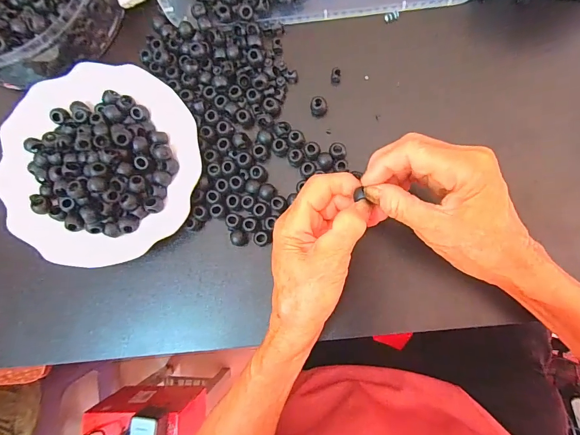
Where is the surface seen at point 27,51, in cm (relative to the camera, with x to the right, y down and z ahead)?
(-22.3, -14.3, 31.6)

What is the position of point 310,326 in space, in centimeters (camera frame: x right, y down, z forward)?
(1.5, 7.8, 24.2)

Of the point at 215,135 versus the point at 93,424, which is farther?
the point at 93,424

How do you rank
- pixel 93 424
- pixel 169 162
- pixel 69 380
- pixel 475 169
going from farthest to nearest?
1. pixel 69 380
2. pixel 93 424
3. pixel 169 162
4. pixel 475 169

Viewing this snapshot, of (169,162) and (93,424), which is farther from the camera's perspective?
(93,424)

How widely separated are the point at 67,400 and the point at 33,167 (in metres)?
0.89

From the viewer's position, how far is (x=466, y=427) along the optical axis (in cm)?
33.9

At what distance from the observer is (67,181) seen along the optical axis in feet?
1.04

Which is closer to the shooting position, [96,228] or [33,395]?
[96,228]

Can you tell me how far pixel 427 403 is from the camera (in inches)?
14.05

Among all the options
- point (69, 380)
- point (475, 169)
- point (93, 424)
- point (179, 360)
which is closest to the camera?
point (475, 169)

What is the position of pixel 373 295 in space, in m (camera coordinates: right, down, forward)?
(0.079, 0.072, 0.312)

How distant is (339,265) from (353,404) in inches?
7.58

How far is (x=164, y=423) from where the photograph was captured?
0.70 m

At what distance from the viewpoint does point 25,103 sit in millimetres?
338

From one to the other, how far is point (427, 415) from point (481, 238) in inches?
9.40

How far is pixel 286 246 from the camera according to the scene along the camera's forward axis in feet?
0.81

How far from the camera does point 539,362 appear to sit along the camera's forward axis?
0.40 meters

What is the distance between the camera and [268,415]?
288 mm

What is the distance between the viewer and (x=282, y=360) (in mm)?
257

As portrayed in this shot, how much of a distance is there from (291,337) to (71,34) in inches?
12.88

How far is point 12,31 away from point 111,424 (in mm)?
765

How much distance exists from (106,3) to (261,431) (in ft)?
1.36
